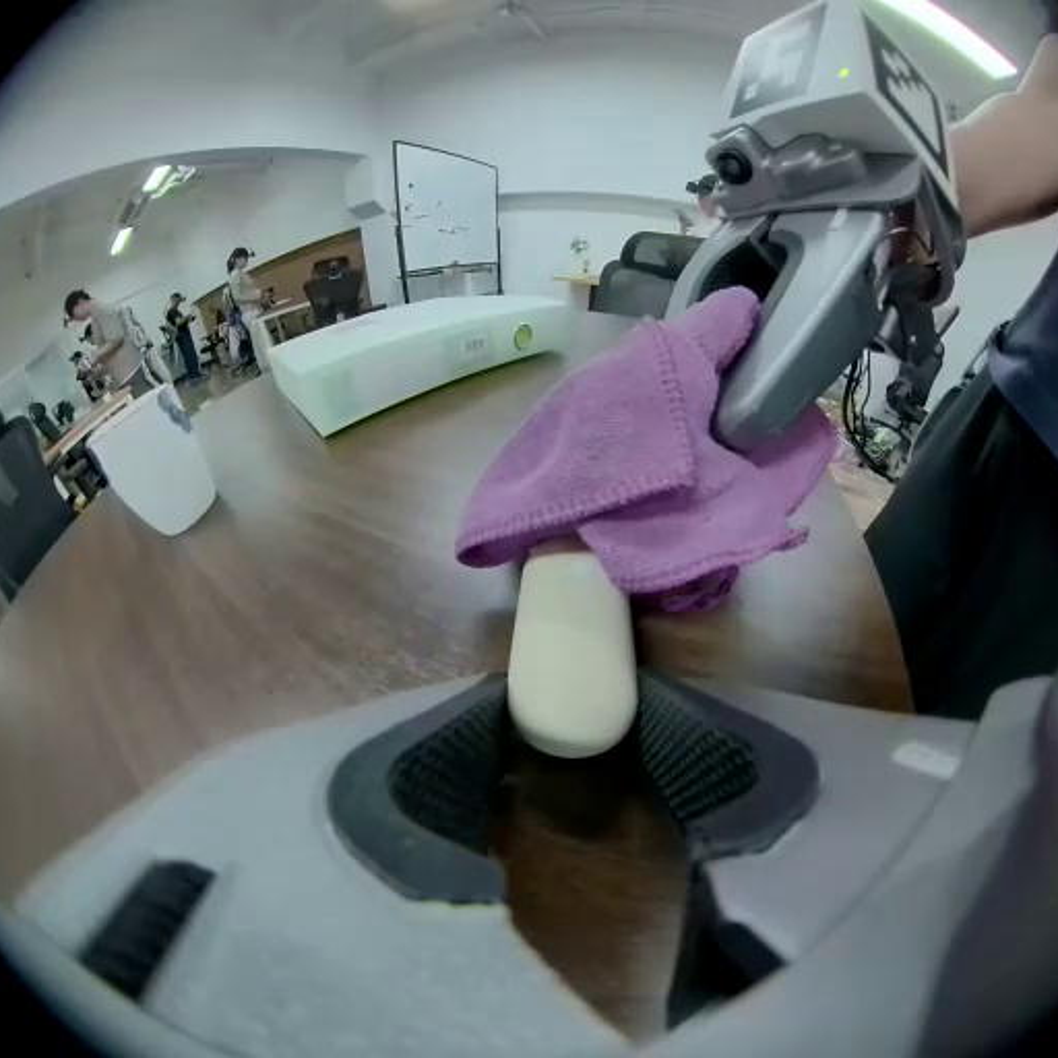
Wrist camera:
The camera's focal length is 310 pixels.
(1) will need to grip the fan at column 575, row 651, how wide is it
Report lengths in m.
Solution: 0.040 metres
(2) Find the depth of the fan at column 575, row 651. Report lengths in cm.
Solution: 8.9 centimetres
